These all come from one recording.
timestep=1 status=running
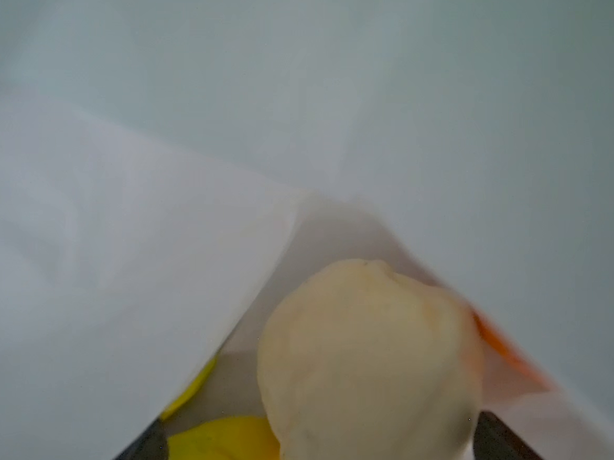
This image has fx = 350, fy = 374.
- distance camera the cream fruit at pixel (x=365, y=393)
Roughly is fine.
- 4 in.
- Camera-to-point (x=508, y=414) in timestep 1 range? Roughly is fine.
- 5 in.
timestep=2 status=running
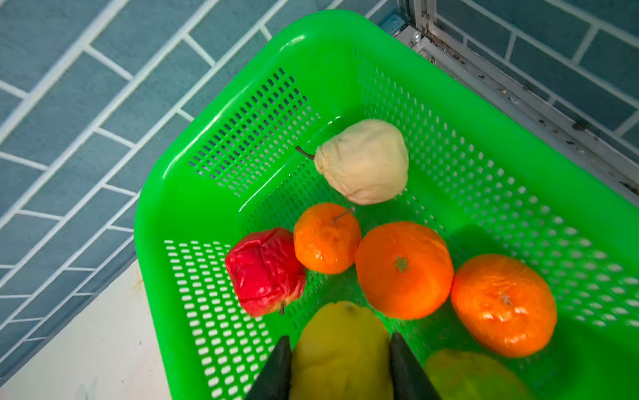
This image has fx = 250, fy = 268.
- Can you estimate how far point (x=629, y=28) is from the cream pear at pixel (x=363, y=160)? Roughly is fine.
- 8 in.
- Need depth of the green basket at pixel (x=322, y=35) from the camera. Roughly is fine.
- 9 in.
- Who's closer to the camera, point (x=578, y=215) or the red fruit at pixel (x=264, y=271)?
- Point (x=578, y=215).
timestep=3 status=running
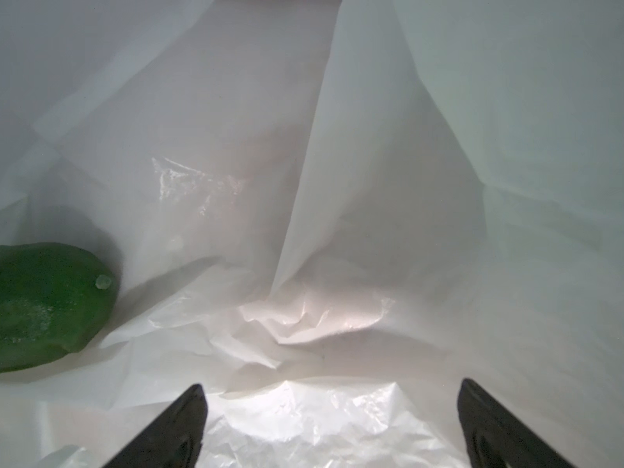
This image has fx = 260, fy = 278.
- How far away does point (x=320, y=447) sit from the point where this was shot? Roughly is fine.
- 6 in.
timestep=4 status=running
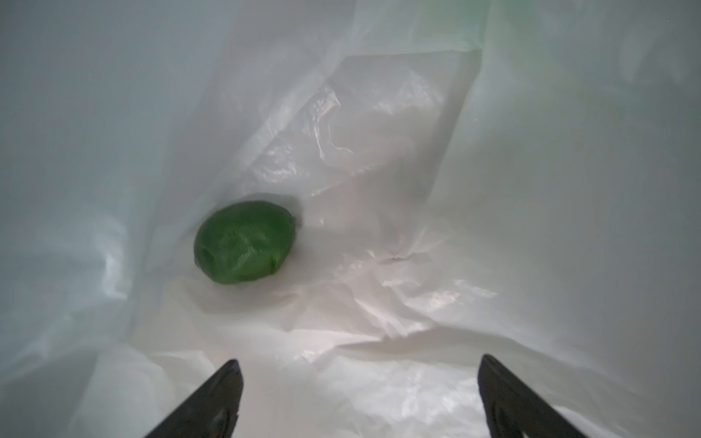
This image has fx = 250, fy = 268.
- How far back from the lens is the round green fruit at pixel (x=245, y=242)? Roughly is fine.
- 8 in.
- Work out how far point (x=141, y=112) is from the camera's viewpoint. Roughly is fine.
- 13 in.
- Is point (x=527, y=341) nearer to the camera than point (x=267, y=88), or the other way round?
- Point (x=527, y=341).
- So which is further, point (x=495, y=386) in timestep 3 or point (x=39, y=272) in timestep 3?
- Point (x=39, y=272) in timestep 3.
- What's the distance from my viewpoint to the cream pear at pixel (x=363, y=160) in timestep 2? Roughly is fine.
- 8 in.
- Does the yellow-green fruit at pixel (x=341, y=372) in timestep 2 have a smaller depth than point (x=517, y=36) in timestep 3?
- Yep.
